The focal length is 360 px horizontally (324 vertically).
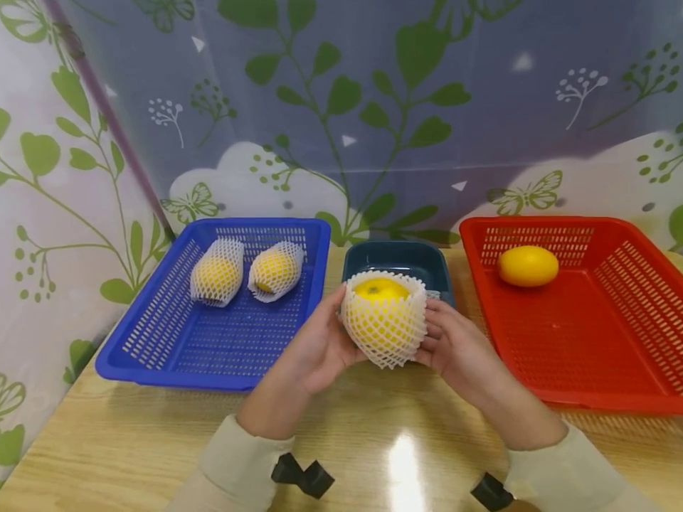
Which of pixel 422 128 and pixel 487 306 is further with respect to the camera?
pixel 422 128

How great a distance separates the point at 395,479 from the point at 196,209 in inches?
23.16

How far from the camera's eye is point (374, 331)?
346 millimetres

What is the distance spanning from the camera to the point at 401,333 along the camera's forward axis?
35.2 cm

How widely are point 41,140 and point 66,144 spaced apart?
0.111ft

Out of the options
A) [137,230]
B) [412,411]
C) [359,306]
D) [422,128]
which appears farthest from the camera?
[137,230]

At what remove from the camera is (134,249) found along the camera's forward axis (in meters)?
0.641

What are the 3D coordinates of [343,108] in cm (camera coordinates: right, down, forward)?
(0.2, -24.8, 54.1)

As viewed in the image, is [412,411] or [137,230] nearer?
[412,411]

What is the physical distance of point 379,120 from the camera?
54.7cm

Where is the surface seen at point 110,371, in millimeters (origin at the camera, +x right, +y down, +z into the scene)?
(-280, 156, 420)

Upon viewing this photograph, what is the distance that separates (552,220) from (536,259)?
0.096 meters

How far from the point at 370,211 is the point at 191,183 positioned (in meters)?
0.342

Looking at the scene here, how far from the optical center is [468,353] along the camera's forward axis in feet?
1.127

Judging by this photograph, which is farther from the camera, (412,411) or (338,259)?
(338,259)

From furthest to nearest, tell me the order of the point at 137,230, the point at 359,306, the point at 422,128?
the point at 137,230 → the point at 422,128 → the point at 359,306

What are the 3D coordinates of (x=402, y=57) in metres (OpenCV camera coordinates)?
(0.082, -0.298, 0.488)

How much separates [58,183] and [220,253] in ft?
0.830

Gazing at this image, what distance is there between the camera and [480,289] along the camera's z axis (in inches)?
19.40

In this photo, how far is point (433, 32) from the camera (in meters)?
0.466

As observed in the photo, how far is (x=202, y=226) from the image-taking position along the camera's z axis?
652mm

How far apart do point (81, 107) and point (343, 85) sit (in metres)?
0.397

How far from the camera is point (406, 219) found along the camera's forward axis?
673 millimetres
